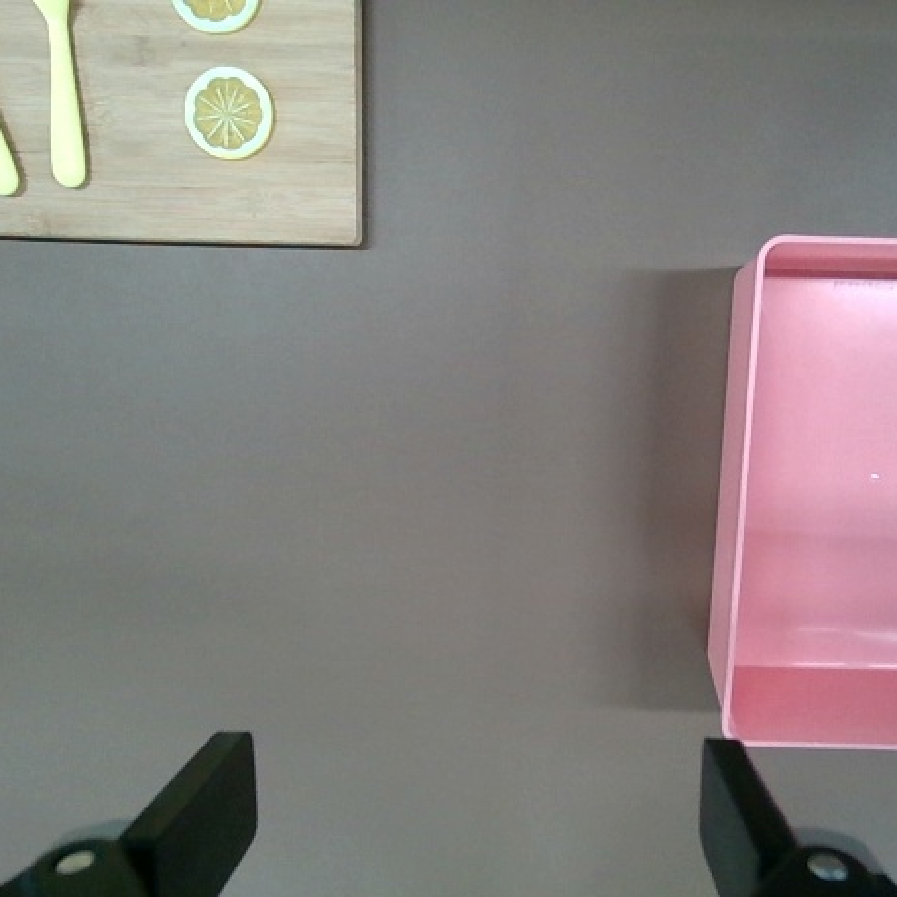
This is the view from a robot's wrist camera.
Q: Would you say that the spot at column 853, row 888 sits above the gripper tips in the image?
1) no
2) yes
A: 1)
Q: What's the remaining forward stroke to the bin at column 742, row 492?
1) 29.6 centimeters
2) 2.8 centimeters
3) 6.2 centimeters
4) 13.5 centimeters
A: 1)
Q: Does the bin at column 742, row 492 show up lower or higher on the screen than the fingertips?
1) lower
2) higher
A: 2)
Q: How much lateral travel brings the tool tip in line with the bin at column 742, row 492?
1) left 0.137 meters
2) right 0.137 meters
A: 2)
